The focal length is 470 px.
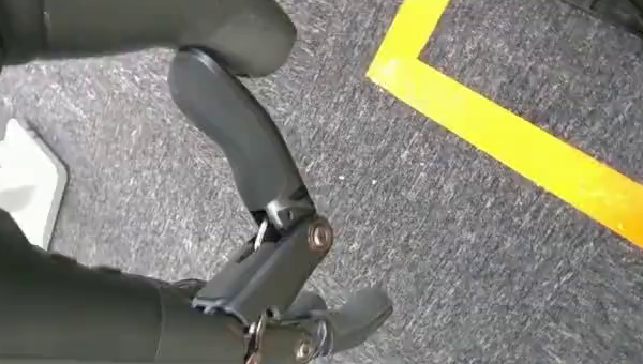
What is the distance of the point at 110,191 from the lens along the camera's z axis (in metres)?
0.993

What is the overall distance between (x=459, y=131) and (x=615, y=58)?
17.7cm

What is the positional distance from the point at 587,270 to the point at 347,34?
426 mm

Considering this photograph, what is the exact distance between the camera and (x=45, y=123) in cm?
107.1

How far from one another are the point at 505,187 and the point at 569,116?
0.106 meters

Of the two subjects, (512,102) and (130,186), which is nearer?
(512,102)

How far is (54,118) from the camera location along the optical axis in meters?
1.053

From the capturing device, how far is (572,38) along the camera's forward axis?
524mm

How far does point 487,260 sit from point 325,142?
0.917 feet

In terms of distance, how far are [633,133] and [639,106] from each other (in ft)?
0.091

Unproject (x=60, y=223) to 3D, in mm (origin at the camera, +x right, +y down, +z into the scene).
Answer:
(-649, 102, 1114)

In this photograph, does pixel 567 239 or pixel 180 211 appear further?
pixel 180 211

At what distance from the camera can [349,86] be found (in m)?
0.666

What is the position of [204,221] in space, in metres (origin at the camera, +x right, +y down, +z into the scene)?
(-0.221, 0.074, 0.857)

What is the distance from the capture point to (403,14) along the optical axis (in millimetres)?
618

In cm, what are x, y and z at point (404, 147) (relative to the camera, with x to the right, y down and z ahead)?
(11.1, -4.6, 63.6)

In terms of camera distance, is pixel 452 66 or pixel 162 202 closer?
pixel 452 66

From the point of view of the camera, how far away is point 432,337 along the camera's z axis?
2.123 ft

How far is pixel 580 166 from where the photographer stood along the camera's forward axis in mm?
532

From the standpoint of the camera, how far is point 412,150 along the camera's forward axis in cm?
63.2

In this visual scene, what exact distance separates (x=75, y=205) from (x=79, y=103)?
9.55 inches
